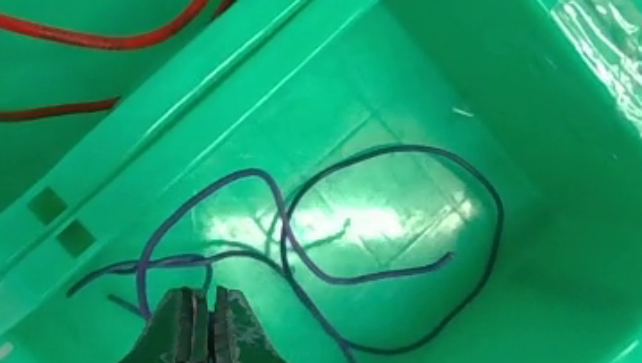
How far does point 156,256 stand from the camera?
0.24 metres

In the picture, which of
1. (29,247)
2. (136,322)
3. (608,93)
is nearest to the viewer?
(29,247)

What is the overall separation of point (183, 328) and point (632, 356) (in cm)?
12.5

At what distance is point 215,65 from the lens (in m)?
0.17

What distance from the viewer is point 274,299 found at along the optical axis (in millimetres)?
253

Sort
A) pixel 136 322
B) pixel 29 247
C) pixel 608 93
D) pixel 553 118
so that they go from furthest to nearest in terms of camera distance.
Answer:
pixel 136 322, pixel 553 118, pixel 608 93, pixel 29 247

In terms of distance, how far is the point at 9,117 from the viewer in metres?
0.23

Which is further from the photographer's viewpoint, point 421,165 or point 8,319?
point 421,165

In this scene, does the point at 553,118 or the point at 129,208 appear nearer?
the point at 129,208

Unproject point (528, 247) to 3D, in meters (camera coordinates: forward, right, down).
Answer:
(0.264, 0.067, 0.022)

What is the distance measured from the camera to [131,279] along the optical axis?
0.795 feet

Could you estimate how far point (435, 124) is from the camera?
0.858 feet

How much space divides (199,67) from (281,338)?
0.11 meters

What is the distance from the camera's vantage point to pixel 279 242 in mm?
253

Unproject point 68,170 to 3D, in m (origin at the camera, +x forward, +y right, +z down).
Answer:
(0.168, -0.056, -0.002)

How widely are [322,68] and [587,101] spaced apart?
0.09m

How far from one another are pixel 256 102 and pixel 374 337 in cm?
11.5

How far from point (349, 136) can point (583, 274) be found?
3.20 inches

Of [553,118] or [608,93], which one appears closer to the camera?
[608,93]

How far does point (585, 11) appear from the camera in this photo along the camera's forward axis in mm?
188

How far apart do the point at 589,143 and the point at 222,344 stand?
139mm

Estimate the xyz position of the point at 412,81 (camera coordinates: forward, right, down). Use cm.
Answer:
(25.9, 2.8, -3.2)

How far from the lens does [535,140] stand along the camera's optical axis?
0.24 meters
